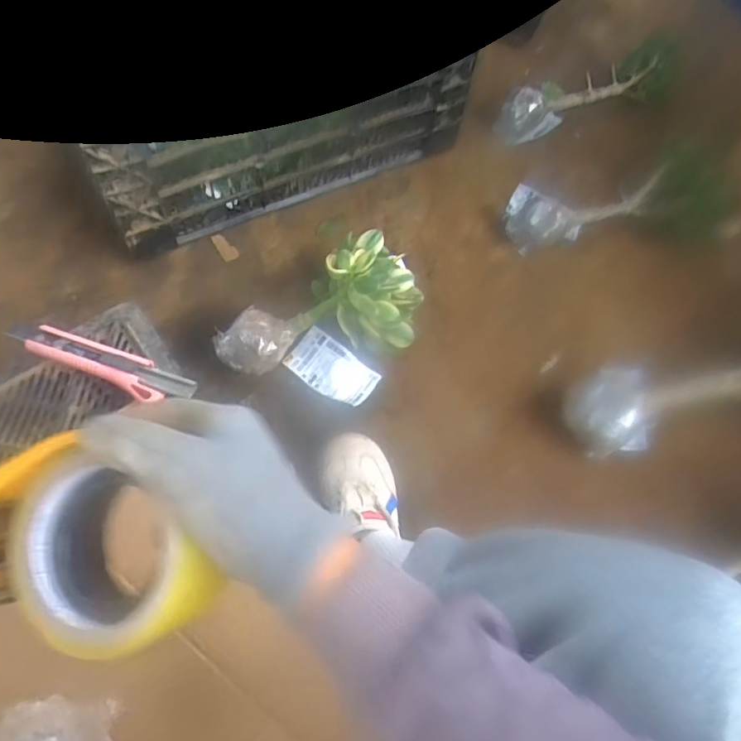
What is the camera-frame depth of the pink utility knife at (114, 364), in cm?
50.9
